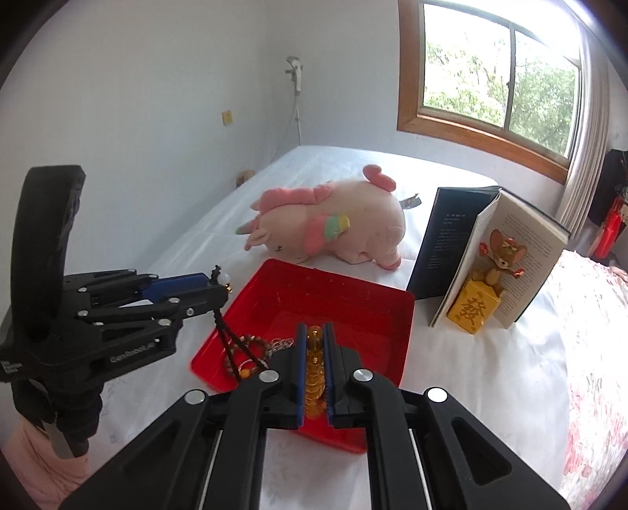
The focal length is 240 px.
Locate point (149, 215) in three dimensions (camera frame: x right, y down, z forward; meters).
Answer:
(-0.830, -0.263, 0.991)

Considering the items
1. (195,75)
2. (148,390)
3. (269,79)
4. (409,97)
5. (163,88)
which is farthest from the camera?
(269,79)

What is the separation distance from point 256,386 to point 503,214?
0.373 meters

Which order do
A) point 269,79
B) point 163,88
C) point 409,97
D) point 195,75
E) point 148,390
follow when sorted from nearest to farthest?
point 148,390 < point 163,88 < point 195,75 < point 409,97 < point 269,79

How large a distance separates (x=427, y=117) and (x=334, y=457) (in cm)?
182.3

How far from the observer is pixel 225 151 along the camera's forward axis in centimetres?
131.9

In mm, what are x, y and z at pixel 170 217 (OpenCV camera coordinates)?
(-777, -271, 1128)

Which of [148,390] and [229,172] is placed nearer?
[148,390]

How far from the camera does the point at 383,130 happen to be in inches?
57.48

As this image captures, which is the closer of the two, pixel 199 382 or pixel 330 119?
pixel 199 382

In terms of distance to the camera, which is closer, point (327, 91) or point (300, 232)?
point (300, 232)

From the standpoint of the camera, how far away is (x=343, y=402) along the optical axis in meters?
0.067

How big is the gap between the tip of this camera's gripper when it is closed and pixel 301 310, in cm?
28.0

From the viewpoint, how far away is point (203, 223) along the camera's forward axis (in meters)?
0.638

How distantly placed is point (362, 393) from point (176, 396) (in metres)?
0.358

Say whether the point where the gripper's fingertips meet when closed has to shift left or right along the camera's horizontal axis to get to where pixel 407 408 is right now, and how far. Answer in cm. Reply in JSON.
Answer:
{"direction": "right", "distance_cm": 2.8}

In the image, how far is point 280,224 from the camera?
40.6 cm

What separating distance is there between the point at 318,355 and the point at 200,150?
55.66 inches

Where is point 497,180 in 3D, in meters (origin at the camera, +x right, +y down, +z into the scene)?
(1.369, -0.644, 1.318)

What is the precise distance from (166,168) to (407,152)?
1.558m

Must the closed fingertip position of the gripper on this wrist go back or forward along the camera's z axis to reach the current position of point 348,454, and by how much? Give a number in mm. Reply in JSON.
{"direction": "forward", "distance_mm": 104}

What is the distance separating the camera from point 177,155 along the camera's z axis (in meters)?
1.021

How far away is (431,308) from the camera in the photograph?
1.262ft

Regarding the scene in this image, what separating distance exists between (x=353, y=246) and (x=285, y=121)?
1.541 metres

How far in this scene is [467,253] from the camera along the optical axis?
0.258 m

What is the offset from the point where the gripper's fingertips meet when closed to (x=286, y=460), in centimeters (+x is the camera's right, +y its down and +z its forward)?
(-3.6, 20.8, 10.2)

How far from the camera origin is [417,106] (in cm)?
126.2
